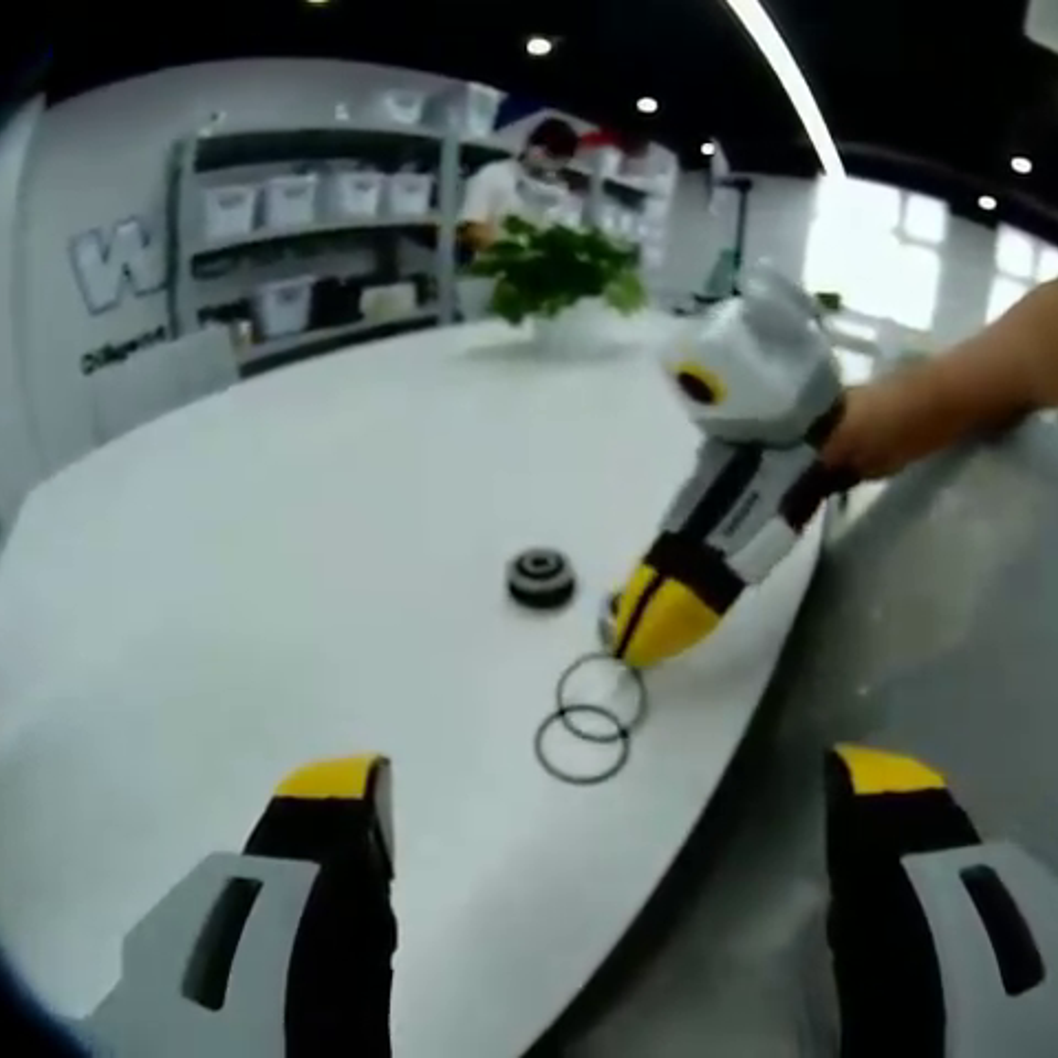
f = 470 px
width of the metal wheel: 0.040 meters
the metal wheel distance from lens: 0.281 meters
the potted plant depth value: 0.774 meters
